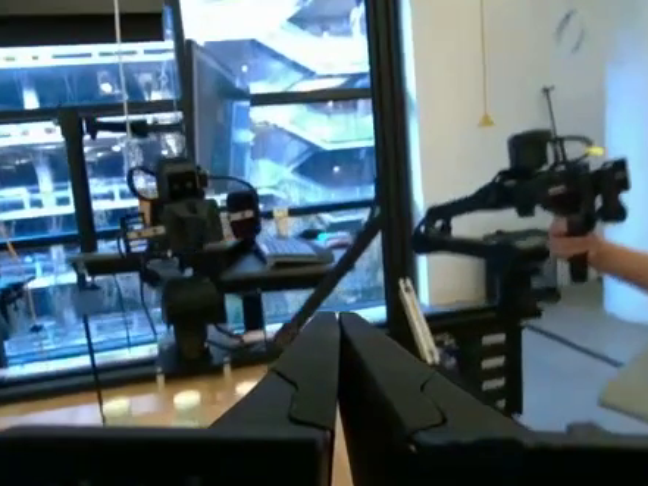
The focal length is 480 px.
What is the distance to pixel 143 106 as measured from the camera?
2.795 meters

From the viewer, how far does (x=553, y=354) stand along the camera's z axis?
2.542 m

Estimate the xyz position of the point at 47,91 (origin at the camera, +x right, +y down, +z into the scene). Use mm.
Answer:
(-1597, -875, 2648)

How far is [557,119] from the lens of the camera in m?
2.948

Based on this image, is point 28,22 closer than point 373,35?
No

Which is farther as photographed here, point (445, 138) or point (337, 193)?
point (337, 193)

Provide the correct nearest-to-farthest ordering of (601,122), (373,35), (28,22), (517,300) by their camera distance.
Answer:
1. (373,35)
2. (517,300)
3. (28,22)
4. (601,122)

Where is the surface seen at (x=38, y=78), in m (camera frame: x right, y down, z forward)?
(-1.638, -0.945, 2.628)

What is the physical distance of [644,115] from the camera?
8.656ft

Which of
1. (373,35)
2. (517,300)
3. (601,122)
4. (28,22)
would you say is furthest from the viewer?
(601,122)

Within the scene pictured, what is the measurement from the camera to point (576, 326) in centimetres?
289.9

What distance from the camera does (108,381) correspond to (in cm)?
74.8

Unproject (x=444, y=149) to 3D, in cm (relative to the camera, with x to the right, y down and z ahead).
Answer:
(67.9, -53.4, 275.6)

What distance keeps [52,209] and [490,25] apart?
2.743 metres

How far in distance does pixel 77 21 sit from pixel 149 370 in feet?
8.674

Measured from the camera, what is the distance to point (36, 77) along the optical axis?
8.602 ft

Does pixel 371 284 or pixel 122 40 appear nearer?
pixel 371 284

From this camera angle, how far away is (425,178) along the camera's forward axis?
2.751 metres

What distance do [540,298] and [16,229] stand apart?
2.848 meters

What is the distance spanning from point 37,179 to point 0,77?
1.963ft

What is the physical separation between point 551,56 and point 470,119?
0.639 m

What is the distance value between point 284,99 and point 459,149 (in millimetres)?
1113

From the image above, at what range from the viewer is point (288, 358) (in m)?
0.077
